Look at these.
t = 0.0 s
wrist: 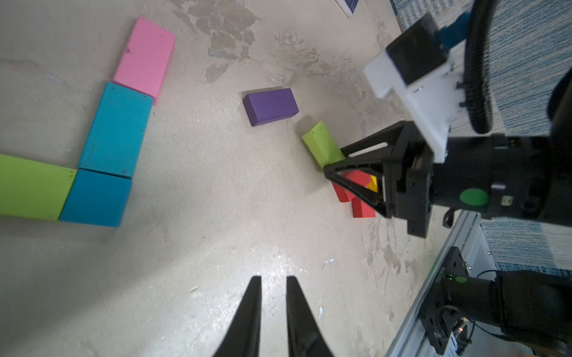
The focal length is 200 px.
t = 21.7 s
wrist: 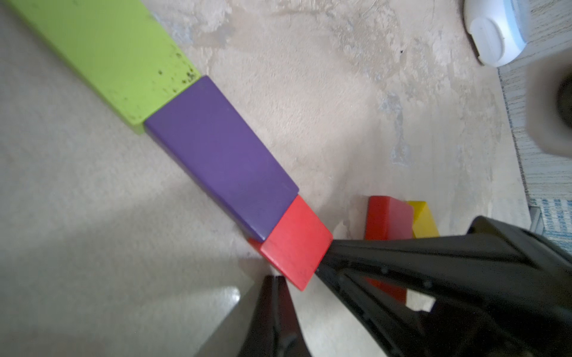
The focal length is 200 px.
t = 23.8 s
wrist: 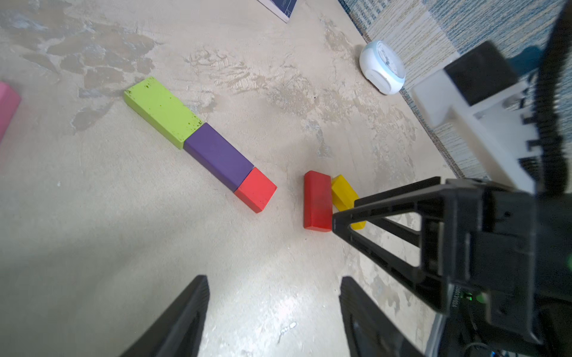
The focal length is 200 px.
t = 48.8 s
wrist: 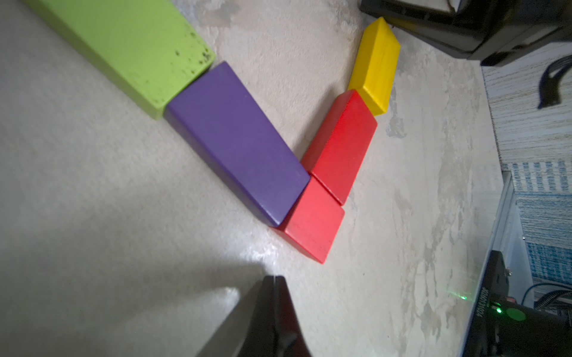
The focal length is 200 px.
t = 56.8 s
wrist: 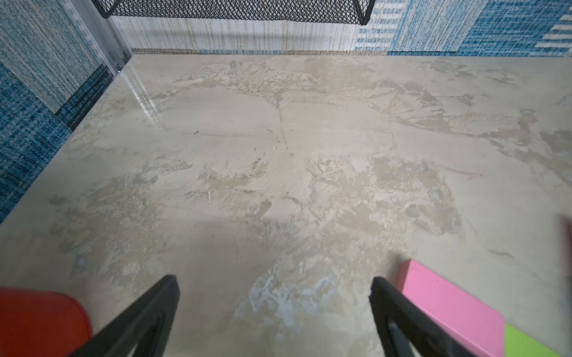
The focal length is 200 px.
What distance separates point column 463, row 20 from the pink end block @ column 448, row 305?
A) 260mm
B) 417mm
B)
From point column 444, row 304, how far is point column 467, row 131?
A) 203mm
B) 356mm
A)
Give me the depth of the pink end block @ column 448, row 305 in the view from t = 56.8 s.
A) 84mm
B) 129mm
B)
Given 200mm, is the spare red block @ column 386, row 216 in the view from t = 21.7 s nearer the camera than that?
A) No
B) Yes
B)
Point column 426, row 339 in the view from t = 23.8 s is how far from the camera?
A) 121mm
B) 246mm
B)
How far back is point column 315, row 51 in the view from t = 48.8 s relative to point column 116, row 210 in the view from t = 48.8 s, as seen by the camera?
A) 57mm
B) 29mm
A)
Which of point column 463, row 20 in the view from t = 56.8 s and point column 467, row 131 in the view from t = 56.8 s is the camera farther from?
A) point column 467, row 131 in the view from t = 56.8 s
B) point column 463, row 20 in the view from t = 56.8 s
B)
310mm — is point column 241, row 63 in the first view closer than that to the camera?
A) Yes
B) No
A)
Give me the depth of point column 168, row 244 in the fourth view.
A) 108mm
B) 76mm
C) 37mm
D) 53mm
B)
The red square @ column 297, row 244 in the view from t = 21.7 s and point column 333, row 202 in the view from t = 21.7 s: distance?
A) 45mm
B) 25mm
A)
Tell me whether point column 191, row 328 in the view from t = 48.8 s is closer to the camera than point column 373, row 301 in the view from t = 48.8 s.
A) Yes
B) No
A)
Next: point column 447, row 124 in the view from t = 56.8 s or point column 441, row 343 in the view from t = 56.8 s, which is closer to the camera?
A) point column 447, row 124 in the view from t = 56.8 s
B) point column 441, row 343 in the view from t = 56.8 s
B)
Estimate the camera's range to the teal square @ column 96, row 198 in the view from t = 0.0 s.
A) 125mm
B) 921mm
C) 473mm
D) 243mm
A)
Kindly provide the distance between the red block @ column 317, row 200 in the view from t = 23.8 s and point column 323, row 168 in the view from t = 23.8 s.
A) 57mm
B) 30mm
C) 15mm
A)
